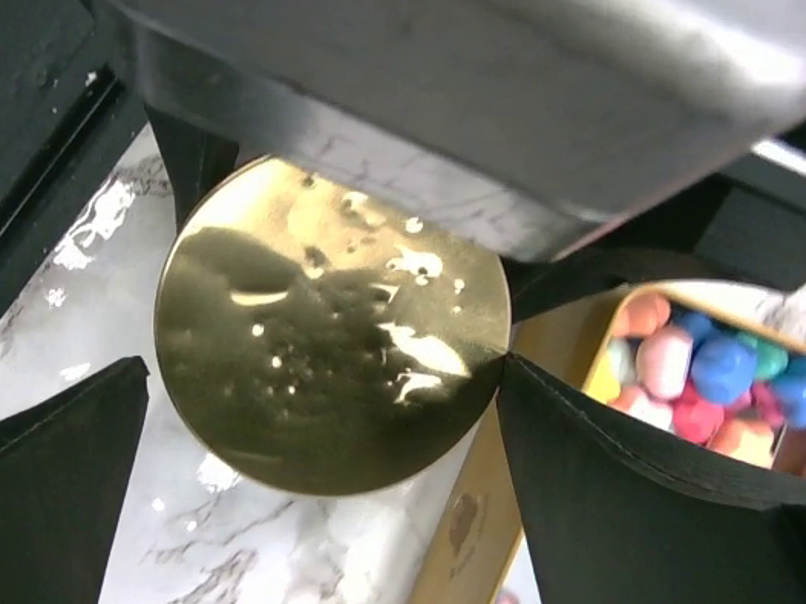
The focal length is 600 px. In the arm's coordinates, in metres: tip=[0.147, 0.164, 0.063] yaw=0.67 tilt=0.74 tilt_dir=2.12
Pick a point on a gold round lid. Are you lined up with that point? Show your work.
Gold round lid: at (331, 330)
Spot straight below the gripper: (316, 371)
Gap right in the image ≈ 0.002 m
Gap up in the image ≈ 0.012 m
Image right, in the arm's axes = (cos(yaw), sin(yaw)) = (cos(0.67), sin(0.67)) = (0.784, 0.621)
Image up, in the arm's axes = (-sin(yaw), cos(yaw)) = (-0.621, 0.784)
Move = gap right · image right + gap up · image up = 0.002 · (0.784, 0.621) + 0.012 · (-0.621, 0.784) = (-0.006, 0.011) m
New position = tip + move = (0.147, 0.164) + (-0.006, 0.011) = (0.141, 0.175) m
Length of the move = √((-0.006)² + 0.011²) = 0.013 m
Lined up (within 0.02 m)? 0.013 < 0.02, so yes
